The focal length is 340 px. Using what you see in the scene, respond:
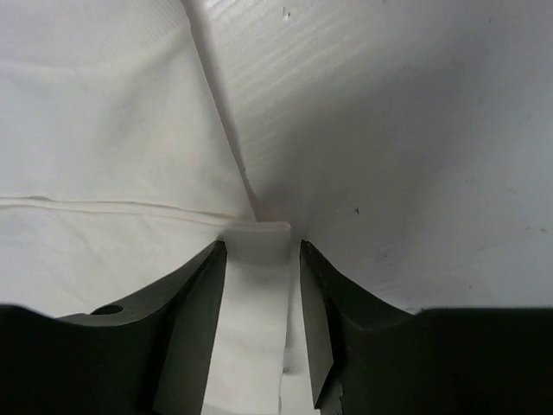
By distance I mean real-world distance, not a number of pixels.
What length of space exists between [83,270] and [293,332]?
12.0cm

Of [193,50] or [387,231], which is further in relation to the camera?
[387,231]

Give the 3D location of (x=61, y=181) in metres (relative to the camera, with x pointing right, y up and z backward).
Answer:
(-0.095, 0.014, -0.148)

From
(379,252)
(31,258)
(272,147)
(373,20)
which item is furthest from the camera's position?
(31,258)

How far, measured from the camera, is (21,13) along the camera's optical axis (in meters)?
0.108

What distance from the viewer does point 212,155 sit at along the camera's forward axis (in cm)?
12.8

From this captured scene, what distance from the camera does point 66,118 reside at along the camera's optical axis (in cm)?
12.8

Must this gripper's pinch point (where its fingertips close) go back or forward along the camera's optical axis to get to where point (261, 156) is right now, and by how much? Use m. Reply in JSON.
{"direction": "back", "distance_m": 0.023}

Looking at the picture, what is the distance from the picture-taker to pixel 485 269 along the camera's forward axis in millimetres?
141

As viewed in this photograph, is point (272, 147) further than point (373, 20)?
Yes

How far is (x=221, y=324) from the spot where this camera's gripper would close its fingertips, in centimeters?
6.9

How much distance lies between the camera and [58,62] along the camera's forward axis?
0.380 ft

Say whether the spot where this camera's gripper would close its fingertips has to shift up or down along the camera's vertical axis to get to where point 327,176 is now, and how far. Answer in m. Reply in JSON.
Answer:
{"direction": "up", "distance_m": 0.030}

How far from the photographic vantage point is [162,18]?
0.335ft

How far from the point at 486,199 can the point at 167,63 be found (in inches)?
4.77

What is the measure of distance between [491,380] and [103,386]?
51 millimetres

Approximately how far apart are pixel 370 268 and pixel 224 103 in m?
0.094

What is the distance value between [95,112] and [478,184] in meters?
0.142

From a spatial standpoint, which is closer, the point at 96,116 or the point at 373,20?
the point at 373,20

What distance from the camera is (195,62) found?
109 millimetres

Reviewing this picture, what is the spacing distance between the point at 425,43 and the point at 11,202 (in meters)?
0.187

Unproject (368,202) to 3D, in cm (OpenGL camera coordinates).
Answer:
(3.6, 0.4, -13.2)

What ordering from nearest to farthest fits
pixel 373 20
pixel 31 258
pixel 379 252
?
pixel 373 20 < pixel 379 252 < pixel 31 258

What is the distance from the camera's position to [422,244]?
0.139 meters

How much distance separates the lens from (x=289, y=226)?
0.145 m

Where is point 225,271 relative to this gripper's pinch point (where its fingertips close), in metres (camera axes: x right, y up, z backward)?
(-0.017, -0.009, -0.002)

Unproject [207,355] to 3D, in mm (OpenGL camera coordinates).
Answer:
(-23, -48, -113)
